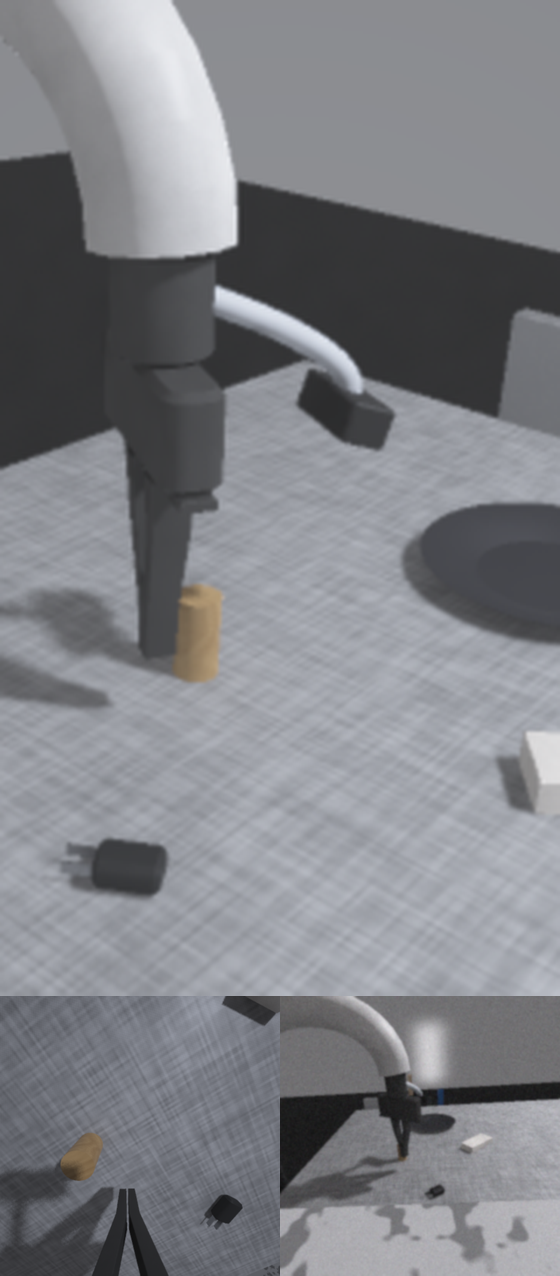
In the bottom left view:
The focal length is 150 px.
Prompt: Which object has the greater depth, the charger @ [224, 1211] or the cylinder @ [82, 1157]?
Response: charger

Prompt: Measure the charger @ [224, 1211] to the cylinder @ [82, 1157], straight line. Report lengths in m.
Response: 0.186

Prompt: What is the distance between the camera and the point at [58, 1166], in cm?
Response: 17.4

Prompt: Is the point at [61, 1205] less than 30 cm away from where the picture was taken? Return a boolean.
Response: true

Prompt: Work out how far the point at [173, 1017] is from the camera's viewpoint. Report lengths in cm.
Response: 14.3

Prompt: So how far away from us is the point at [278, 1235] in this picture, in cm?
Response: 24.1

